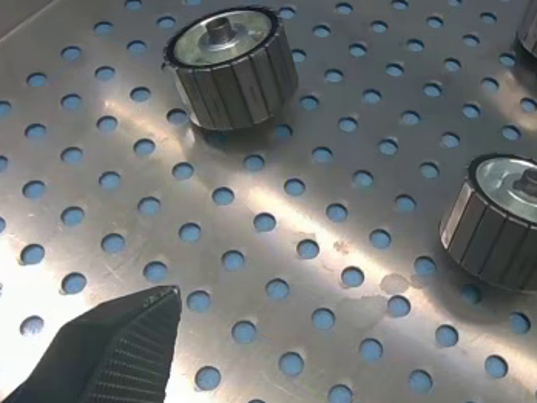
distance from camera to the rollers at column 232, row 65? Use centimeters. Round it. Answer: roughly 18 centimeters
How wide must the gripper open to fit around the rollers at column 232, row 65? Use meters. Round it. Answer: roughly 0.04 meters
